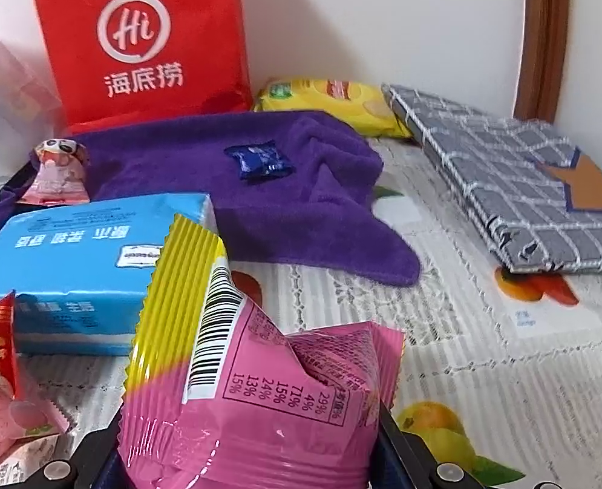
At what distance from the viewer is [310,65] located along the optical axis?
1.608 feet

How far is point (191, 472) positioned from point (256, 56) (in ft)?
1.701

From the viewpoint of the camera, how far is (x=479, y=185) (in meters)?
0.281

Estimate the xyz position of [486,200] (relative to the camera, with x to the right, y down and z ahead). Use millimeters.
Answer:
(146, -39, 268)

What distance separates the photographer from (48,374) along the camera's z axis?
0.172 m

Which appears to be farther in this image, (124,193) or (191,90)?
(191,90)

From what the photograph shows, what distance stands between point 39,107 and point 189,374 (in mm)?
481

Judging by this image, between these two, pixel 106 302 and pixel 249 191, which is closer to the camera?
pixel 106 302

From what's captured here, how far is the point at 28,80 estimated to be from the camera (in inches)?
14.16

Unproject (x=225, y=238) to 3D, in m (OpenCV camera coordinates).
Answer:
(-0.050, -0.004, 0.243)

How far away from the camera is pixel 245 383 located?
7.0cm

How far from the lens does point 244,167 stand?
12.83 inches

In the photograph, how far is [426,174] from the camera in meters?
0.362

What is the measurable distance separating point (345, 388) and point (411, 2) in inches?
21.71

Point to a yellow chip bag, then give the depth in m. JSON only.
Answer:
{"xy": [331, 101], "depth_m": 0.423}

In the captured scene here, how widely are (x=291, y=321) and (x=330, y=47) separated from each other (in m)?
0.424

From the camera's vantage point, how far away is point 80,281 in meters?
0.156

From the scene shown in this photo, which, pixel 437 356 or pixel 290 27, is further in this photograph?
pixel 290 27
